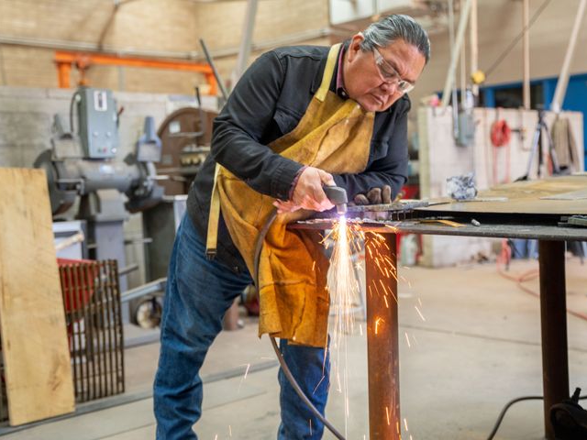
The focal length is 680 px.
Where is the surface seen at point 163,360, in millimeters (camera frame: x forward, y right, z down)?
(2057, -394, 428)

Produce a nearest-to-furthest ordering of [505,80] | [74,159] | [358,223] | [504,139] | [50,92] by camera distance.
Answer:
1. [358,223]
2. [74,159]
3. [50,92]
4. [504,139]
5. [505,80]

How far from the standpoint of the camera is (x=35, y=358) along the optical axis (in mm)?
2981

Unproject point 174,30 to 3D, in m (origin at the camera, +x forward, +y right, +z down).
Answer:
(13.82, -2.42, -3.87)

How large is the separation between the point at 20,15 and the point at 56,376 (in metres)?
10.7

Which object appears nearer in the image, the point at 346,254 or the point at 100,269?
the point at 346,254

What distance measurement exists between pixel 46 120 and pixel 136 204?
1170mm

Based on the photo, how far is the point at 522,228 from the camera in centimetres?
153

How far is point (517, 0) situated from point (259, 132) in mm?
9751

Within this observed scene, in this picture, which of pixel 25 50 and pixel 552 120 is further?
pixel 25 50

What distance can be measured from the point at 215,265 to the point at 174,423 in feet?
1.60

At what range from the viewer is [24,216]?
123 inches

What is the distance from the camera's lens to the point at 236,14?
1324cm

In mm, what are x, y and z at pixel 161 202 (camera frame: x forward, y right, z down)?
(5286, -1027, -140)

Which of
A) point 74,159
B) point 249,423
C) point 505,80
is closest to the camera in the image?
point 249,423

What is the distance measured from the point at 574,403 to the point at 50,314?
7.21 feet

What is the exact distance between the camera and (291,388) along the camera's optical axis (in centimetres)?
203

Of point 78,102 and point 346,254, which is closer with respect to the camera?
point 346,254

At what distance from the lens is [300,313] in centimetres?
184

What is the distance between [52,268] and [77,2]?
1111 cm

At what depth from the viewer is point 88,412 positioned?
3057 mm

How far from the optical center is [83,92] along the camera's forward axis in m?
4.68

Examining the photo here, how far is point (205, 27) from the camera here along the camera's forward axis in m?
13.9
